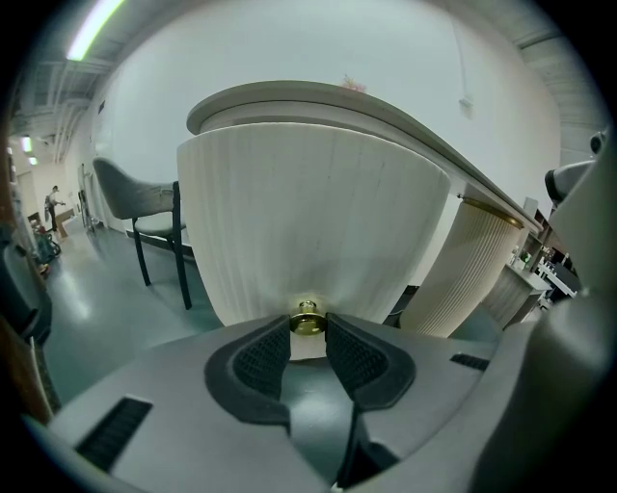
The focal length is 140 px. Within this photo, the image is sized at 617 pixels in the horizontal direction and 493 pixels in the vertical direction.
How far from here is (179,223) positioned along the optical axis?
1.817 feet

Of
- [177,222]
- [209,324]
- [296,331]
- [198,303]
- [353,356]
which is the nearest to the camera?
[353,356]

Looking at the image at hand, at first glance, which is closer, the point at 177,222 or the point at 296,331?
the point at 296,331

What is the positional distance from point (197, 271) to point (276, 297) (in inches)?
45.38

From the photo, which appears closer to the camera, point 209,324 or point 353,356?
point 353,356

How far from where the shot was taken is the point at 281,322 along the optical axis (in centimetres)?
9.8

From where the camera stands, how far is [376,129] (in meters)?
0.120

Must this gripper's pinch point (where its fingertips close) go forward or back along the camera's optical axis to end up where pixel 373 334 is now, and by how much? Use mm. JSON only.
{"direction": "back", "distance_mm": 38}

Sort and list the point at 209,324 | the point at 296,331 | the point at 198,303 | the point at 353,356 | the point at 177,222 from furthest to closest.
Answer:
the point at 198,303 > the point at 209,324 > the point at 177,222 > the point at 296,331 > the point at 353,356

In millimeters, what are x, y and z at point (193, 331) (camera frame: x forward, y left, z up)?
(554, 565, -433)

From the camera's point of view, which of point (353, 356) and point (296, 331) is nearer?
point (353, 356)

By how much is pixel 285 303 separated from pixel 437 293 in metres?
0.709

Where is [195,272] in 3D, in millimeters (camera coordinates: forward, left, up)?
(922, 829, -202)

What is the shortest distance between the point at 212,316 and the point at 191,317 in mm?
125

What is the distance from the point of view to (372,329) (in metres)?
0.078

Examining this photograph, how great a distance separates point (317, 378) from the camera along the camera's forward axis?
0.484 meters

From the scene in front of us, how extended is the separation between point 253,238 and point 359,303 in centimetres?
10.3

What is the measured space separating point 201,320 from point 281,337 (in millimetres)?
817

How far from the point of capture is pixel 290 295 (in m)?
0.112

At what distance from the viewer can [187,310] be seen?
646 millimetres

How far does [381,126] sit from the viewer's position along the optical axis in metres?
0.117

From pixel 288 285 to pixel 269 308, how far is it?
3.0cm

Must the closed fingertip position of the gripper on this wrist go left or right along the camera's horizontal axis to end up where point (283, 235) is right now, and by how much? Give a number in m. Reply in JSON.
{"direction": "left", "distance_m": 0.024}

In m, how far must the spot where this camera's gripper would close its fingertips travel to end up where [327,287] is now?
0.021

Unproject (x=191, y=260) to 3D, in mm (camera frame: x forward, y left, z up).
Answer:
(1023, 957, -130)

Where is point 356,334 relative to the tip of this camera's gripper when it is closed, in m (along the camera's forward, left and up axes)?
(-0.033, -0.021, 0.000)

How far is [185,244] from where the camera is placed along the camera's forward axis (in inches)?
39.62
